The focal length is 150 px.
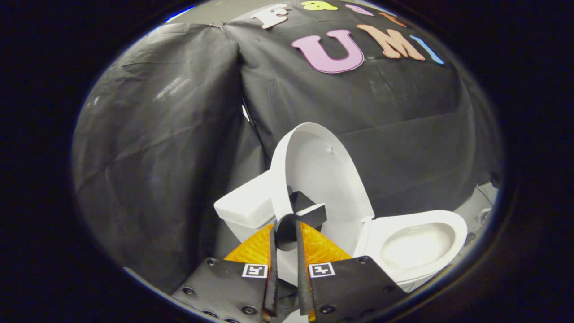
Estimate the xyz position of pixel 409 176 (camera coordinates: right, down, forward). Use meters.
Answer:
(0.585, 0.053, 0.538)

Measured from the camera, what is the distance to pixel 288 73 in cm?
53.4

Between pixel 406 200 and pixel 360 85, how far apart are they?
68.2 cm

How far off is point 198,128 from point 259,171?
0.291 meters

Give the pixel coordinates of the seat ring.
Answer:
[455, 224]

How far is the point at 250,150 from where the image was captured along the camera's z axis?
1.897ft

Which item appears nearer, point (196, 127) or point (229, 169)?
point (196, 127)

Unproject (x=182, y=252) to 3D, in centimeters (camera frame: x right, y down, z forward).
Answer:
(-29.5, 26.9, 24.9)

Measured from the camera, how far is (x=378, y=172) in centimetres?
58.1

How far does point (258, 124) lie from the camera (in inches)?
24.76

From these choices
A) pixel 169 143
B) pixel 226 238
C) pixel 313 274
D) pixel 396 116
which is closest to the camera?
pixel 313 274

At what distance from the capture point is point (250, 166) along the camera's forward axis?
1.804 feet

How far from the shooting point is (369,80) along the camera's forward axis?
448 millimetres

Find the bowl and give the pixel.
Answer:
(417, 244)

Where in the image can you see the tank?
(246, 206)

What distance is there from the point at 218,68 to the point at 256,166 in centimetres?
53.7

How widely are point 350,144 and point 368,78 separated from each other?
0.361 meters

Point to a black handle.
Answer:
[307, 208]

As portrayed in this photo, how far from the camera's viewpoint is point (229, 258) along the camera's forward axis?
0.074m

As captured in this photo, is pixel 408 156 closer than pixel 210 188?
No

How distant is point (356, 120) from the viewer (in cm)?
53.8
